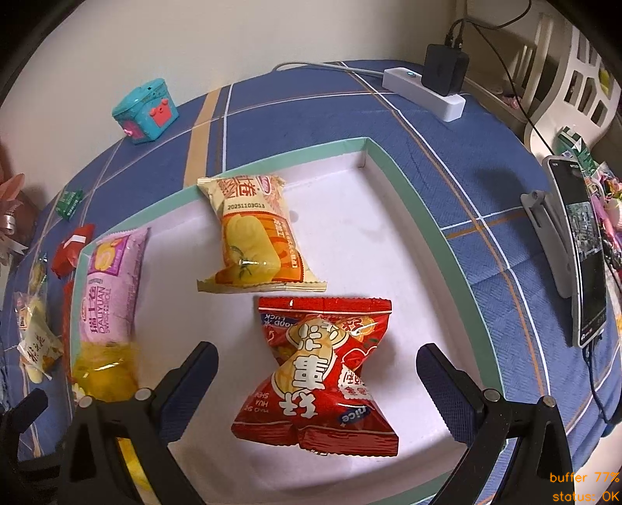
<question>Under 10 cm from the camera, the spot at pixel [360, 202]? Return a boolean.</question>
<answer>false</answer>
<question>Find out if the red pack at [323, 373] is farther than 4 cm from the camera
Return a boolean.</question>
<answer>true</answer>
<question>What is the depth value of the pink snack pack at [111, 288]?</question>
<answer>13.0 cm</answer>
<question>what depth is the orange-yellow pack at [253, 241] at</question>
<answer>12.0 cm</answer>
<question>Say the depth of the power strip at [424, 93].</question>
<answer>21.6 cm</answer>
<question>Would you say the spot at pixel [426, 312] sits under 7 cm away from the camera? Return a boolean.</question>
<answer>false</answer>
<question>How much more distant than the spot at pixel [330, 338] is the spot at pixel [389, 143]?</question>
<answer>10.1 cm</answer>
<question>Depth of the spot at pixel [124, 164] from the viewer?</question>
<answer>25.0 cm</answer>
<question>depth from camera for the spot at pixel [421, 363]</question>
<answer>10.0 cm</answer>
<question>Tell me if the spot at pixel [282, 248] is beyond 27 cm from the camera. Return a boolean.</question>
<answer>false</answer>
